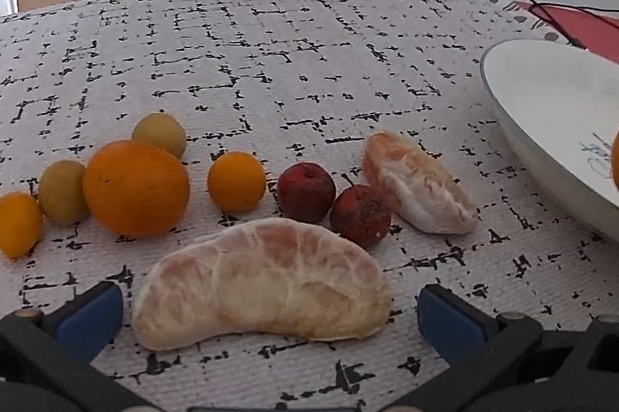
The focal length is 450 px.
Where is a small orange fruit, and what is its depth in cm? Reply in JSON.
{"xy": [235, 178], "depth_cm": 18.0}
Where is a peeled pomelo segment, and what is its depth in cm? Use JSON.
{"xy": [272, 275], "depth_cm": 14.8}
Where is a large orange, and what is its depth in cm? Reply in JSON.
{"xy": [135, 186], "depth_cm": 15.7}
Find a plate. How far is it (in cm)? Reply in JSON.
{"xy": [562, 102], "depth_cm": 25.8}
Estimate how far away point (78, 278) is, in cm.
15.8
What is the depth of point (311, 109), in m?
0.250
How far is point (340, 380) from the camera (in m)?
0.133
